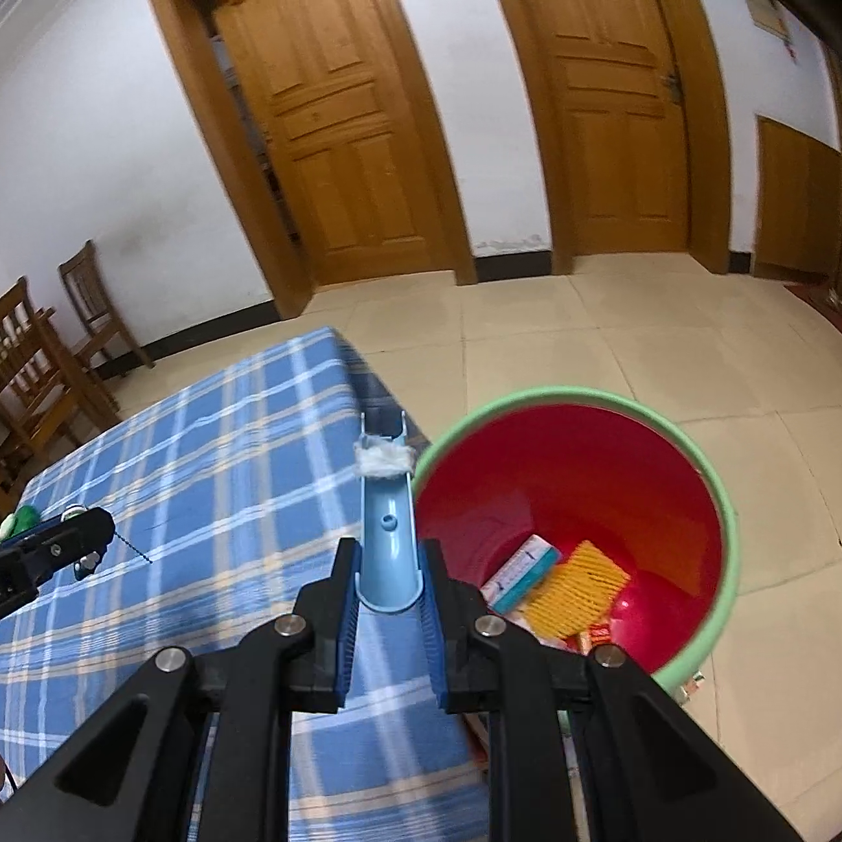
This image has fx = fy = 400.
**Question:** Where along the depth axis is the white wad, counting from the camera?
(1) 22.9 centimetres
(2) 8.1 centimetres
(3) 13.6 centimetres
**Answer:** (3) 13.6 centimetres

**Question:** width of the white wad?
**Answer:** 2.1 centimetres

